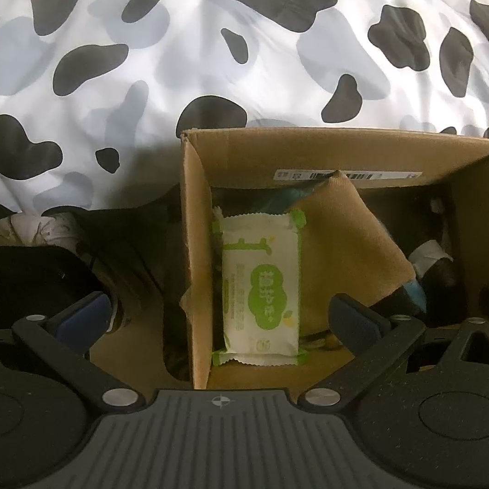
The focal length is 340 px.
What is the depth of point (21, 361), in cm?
7.8
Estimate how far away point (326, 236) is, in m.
0.23
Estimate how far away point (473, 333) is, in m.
0.07
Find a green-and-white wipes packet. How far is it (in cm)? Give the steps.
Position in the image: (260, 245)
Edges: (259, 365), (260, 213)
Apparent size = √((260 - 259)² + (365 - 213)²) = 152 px
True size ≈ 10.3 cm
Distance from the camera = focal length × true size / apparent size = 340 × 10.3 / 152 = 23.0 cm
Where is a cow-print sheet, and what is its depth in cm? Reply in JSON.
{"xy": [37, 59], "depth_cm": 22.1}
